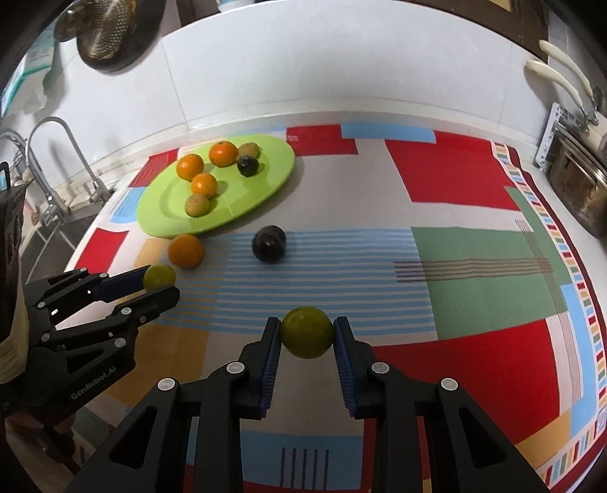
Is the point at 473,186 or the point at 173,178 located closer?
the point at 473,186

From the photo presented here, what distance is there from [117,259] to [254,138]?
25.5 cm

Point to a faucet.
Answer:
[77, 149]

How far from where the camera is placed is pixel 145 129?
32.6 centimetres

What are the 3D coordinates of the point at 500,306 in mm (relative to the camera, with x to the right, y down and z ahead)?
(162, 38, 143)

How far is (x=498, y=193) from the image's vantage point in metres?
0.226

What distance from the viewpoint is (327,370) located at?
0.136m

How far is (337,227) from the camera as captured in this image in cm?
20.9

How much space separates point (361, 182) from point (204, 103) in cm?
30.0

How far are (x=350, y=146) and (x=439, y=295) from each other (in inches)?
9.42

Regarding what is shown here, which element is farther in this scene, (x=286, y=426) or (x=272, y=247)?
(x=272, y=247)

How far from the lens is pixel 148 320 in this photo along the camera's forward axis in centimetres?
12.1

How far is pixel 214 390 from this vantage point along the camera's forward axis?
2.39 inches

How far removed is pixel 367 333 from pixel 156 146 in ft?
1.559

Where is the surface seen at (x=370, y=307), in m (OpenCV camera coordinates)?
(0.045, 0.033, 0.160)

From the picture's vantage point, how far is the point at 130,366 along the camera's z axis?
0.084 metres

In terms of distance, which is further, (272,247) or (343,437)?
(272,247)

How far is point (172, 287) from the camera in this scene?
0.143 m
